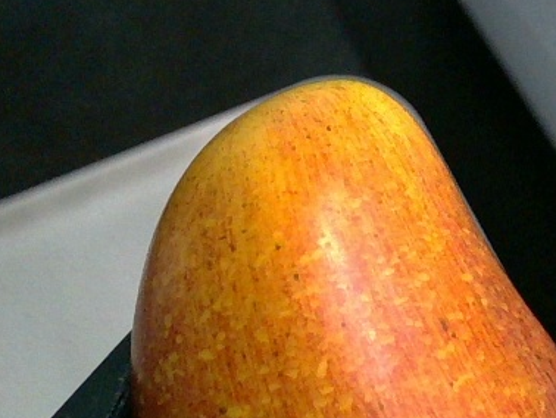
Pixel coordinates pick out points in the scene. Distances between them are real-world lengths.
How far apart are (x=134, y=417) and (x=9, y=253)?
171mm

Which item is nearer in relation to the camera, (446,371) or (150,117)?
(446,371)

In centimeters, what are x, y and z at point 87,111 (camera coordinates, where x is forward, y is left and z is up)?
(25.2, 8.0, 4.2)

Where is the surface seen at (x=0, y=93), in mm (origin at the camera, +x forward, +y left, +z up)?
(261, 121, 51)

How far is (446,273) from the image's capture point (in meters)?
0.072

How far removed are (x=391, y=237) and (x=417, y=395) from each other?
1.9cm

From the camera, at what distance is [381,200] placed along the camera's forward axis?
74 mm

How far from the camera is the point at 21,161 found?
24.7 centimetres

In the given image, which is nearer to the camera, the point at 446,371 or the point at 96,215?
the point at 446,371

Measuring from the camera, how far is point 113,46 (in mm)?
263

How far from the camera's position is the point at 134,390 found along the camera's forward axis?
0.260 ft

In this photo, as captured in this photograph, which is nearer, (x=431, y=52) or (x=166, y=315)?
(x=166, y=315)

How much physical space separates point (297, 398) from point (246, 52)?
0.209 m

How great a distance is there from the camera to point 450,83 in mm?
229

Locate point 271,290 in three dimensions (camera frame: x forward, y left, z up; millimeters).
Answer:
(68, 1, -9)

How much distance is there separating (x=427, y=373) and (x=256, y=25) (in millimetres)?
217

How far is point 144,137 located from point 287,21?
79 millimetres

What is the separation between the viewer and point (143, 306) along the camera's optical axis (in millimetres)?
82

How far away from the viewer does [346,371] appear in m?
0.063

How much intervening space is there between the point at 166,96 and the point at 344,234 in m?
0.194

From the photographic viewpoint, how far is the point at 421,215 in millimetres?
75
